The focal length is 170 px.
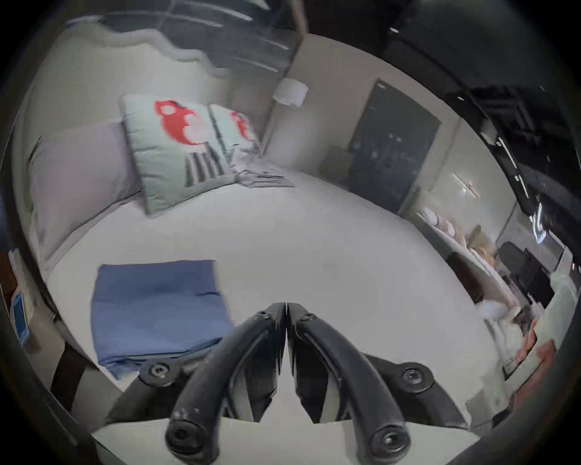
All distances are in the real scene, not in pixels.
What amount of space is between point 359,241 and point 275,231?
339 millimetres

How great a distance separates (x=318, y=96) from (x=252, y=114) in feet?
3.98

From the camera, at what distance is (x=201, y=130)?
47.0 centimetres

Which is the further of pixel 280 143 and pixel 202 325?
pixel 280 143

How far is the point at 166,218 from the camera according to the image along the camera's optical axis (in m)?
0.36

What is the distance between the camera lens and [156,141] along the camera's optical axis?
1.080 ft

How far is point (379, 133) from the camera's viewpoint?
7.572 ft

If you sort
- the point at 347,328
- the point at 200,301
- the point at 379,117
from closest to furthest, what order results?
the point at 200,301, the point at 347,328, the point at 379,117

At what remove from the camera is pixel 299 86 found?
5.109 feet

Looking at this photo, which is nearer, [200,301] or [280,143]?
[200,301]

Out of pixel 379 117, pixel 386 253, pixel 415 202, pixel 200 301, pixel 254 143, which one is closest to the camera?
pixel 200 301

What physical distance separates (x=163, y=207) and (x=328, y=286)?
460 mm

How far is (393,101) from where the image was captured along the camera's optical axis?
77.54 inches

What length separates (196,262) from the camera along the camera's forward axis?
303mm

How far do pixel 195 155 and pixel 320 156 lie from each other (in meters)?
2.55

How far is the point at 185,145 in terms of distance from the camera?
0.41m

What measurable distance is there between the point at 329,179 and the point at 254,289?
1886 mm

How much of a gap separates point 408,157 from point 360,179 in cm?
101.8

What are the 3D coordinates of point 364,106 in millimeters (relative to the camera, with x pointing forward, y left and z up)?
(2125, -1194, 2039)

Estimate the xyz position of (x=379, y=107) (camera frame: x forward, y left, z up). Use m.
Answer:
(2.087, -1.441, 2.040)

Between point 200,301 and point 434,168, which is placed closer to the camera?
point 200,301

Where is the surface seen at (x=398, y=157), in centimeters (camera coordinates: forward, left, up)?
(243.4, -186.0, 129.8)

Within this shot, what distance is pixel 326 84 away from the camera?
2035 mm
